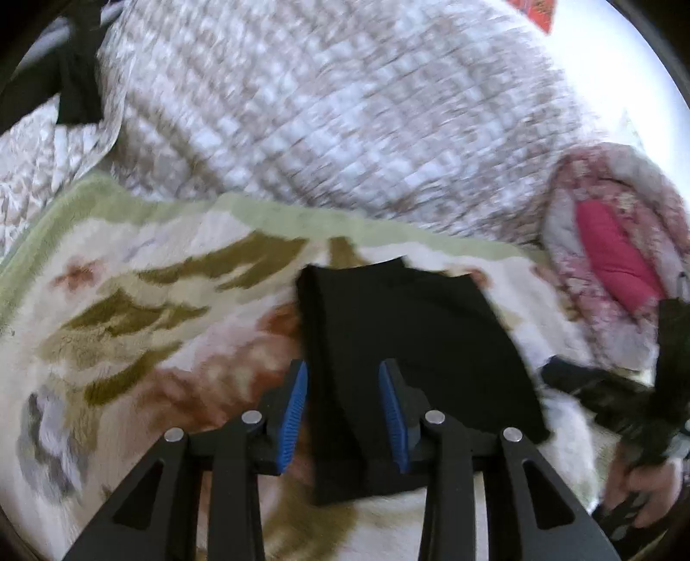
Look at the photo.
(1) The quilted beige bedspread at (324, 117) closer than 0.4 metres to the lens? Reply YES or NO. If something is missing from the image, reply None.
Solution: YES
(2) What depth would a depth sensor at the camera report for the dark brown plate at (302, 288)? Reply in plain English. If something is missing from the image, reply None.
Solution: None
